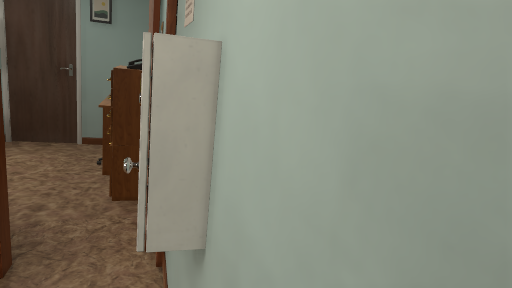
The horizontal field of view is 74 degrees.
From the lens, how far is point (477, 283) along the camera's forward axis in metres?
0.146

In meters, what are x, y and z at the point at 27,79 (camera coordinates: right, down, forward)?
(-2.947, -0.832, 4.407)

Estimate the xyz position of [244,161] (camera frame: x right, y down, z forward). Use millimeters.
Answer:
(-17, 26, 498)

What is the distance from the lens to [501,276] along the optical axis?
0.448 ft

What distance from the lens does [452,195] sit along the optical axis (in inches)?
6.28

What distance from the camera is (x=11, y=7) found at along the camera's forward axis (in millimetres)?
4174

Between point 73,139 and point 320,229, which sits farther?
point 73,139

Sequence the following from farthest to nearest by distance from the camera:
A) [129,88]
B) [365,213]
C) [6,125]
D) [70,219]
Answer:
[6,125] > [129,88] > [70,219] > [365,213]

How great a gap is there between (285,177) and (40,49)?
16.546ft

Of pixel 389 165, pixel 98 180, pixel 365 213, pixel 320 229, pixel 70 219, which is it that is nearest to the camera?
pixel 389 165

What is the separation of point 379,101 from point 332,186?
79 millimetres

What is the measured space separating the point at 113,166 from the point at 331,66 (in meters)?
3.050

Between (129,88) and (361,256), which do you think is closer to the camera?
(361,256)

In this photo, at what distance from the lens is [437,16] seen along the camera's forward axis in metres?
0.171

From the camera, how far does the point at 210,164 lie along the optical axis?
29.01 inches

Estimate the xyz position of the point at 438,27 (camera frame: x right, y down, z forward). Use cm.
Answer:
(9.1, -5.8, 17.1)

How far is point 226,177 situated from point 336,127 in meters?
0.372

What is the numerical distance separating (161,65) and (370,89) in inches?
20.50

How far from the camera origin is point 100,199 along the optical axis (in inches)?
121.53

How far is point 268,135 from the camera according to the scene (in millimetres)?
404

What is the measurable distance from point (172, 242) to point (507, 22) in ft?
2.400

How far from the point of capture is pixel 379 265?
20.7 cm

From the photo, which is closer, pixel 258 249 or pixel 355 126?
pixel 355 126
